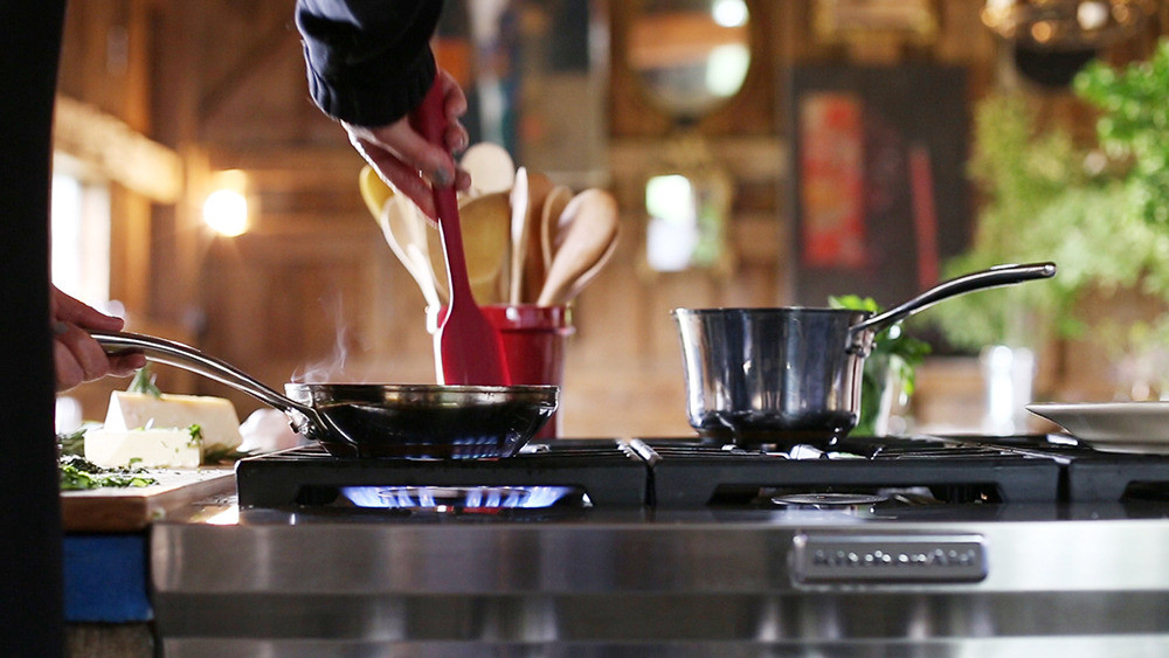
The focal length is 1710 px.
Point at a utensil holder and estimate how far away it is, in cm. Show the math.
Position in the image: (528, 346)
Opposite edges: (491, 304), (562, 404)
Apparent size = √((562 − 491)² + (404 − 304)²) = 123 px
Actual size ≈ 11.4 cm
Depth = focal length × actual size ÷ apparent size = 1710 × 11.4 ÷ 123 = 158.5 cm
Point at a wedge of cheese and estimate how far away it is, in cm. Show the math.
Position in the image: (175, 416)
Opposite edges: (110, 407), (239, 424)
Apparent size = √((239 − 110)² + (424 − 407)²) = 130 px
Actual size ≈ 11.0 cm
Depth = focal length × actual size ÷ apparent size = 1710 × 11.0 ÷ 130 = 144.7 cm
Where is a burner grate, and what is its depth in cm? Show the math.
Position in the image: (850, 470)
Opposite edges: (654, 470), (1057, 470)
Apparent size = 1057 − 654 = 403 px
Actual size ≈ 26.6 cm
Depth = focal length × actual size ÷ apparent size = 1710 × 26.6 ÷ 403 = 112.9 cm
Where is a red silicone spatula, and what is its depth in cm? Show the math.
Position in the image: (462, 317)
Opposite edges: (436, 76), (476, 382)
Apparent size = √((476 − 436)² + (382 − 76)²) = 309 px
Actual size ≈ 25.0 cm
Depth = focal length × actual size ÷ apparent size = 1710 × 25.0 ÷ 309 = 138.3 cm
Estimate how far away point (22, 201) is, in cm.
100.7
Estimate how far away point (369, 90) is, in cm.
120.7
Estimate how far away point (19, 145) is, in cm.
101.0
